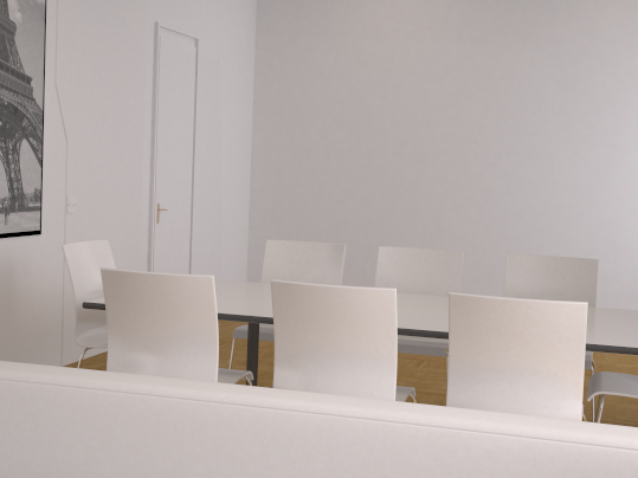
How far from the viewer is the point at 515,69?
9.92 meters

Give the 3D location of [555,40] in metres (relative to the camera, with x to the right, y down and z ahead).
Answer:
(2.19, -1.84, 9.81)

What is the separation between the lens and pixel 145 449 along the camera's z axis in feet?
7.34

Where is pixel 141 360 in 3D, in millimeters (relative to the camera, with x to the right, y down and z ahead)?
(-700, 478, 4113)

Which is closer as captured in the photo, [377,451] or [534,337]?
[377,451]

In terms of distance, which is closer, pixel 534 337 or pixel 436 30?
pixel 534 337

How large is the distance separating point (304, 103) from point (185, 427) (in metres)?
8.44

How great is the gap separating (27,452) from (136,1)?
18.7 feet

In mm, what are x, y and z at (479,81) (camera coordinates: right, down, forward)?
(1523, -1498, 10009)

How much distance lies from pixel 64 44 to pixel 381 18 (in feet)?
14.4

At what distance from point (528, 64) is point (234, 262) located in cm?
338

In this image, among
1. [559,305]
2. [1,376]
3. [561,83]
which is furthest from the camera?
[561,83]

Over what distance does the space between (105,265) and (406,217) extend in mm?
5291

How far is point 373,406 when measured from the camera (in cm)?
218

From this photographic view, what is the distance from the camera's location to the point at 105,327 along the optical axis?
5336 mm

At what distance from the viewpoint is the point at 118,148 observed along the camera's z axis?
7.38 meters

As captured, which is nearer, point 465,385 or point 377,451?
point 377,451

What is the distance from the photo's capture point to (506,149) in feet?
32.8

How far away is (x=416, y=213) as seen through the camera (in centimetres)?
1023

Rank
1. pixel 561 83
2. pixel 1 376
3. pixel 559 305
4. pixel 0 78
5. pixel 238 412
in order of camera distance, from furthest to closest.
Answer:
pixel 561 83, pixel 0 78, pixel 559 305, pixel 1 376, pixel 238 412

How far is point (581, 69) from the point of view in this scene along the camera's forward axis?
976cm

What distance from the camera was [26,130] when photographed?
6.15 metres

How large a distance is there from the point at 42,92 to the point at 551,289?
126 inches
